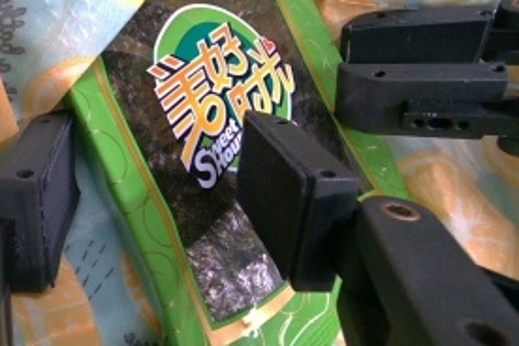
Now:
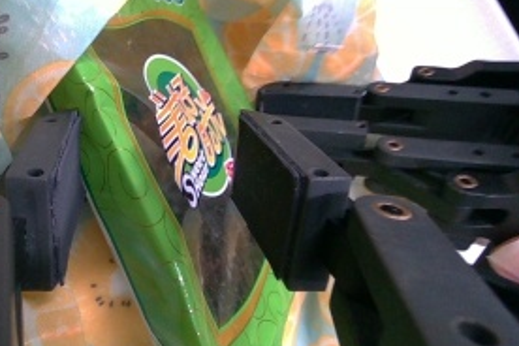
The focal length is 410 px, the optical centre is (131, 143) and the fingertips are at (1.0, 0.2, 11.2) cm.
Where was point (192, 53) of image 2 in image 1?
out of view
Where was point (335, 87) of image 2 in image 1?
[453, 9]
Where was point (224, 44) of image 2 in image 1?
out of view
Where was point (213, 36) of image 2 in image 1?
out of view
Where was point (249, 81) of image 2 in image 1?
[332, 13]
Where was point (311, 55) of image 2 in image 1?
out of view
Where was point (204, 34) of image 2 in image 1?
out of view
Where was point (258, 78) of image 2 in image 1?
[347, 5]
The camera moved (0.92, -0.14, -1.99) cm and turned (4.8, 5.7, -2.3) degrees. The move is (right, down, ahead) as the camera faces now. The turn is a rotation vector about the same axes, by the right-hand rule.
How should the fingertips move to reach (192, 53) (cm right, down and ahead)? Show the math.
Match in image 1: out of view, so can't triangulate
Depth by eye ≈ 15.3 cm
Right of the camera = (x − centre x) × depth / focal length = (192 − 131) × 15.3 / 410 = 2.3 cm
Down from the camera = (y − centre y) × depth / focal length = (53 − 143) × 15.3 / 410 = -3.4 cm
From the fingertips = (right, down, depth) − fingertips = (2.3, -3.4, 15.3) − (1.0, 0.2, 11.2) = (1.3, -3.6, 4.1) cm
Is that point where the fingertips would close? no
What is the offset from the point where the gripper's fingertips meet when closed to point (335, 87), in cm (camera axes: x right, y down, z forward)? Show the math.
Match in image 1: (453, 9)
Lens distortion: small
With the camera's turn undone = (453, 9) rotated by (-4.8, -5.7, 2.3) degrees = (390, 65)
Shift in x = 390 − 335 = 55 px
Pixels from centre = 390 − 131 = 259 px
Depth = (focal length × move right − pixels from centre × move ahead) / shift = (410 × 0.92 − 259 × (-1.99)) / 55 = (377.2 − (-515.41)) / 55 = 892.61 / 55 = 16.2 cm
Right of the camera = (x − centre x) × depth / focal length = (335 − 131) × 16.2 / 410 = 8.1 cm
Down from the camera = (y − centre y) × depth / focal length = (87 − 143) × 16.2 / 410 = -2.2 cm
From the fingertips = (right, down, depth) − fingertips = (8.1, -2.2, 16.2) − (1.0, 0.2, 11.2) = (7.1, -2.4, 5.0) cm
Is that point where the fingertips would close? no
